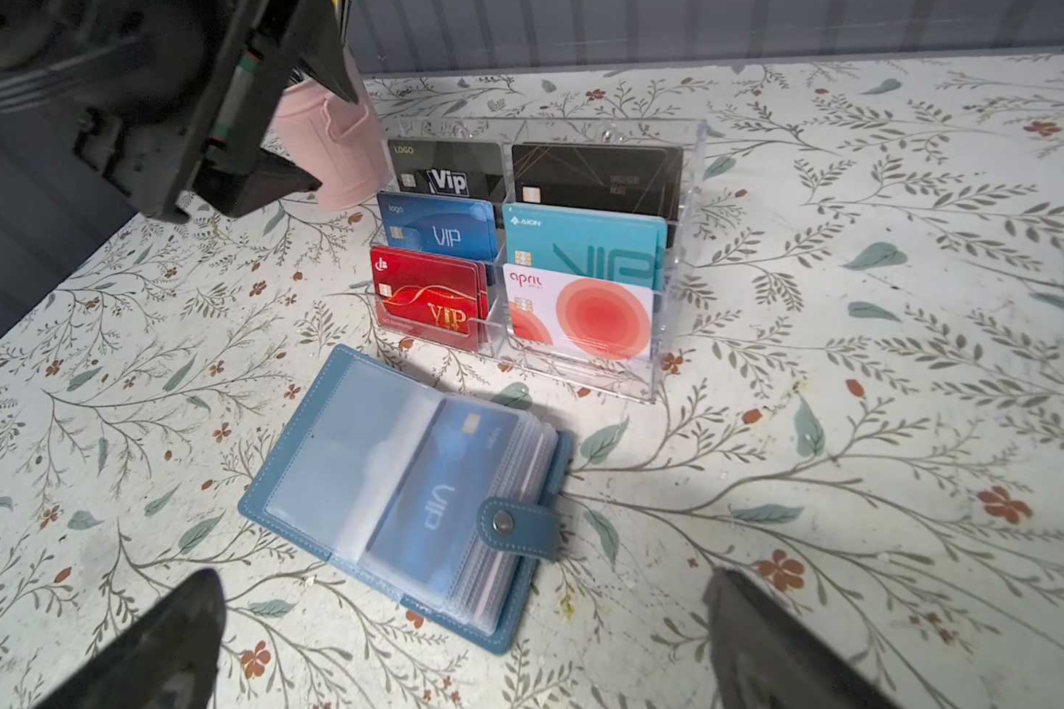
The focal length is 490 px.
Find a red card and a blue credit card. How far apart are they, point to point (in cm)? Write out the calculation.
Red card: pixel (432, 290), depth ≈ 32.2 cm
Blue credit card: pixel (432, 223), depth ≈ 32.1 cm
Difference across the image ≈ 4.1 cm
Depth difference = 32.2 - 32.1 = 0.1 cm
Distance = √(difference across the image² + depth difference²) = √(4.1² + 0.1²) = 4.1 cm
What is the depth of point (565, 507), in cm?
25.0
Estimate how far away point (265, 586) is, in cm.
27.0
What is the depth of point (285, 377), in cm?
36.3
